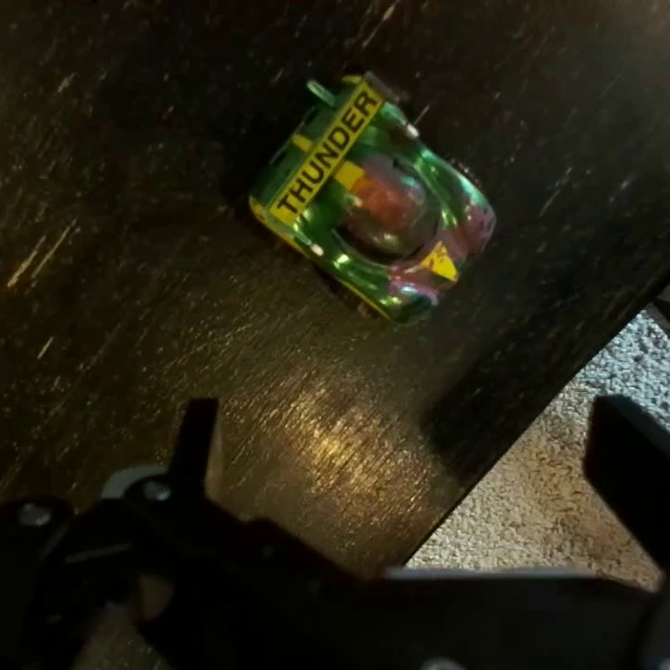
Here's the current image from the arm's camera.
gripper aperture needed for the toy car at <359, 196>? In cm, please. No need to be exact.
About 5 cm.
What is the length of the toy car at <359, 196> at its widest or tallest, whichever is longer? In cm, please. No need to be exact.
About 7 cm.
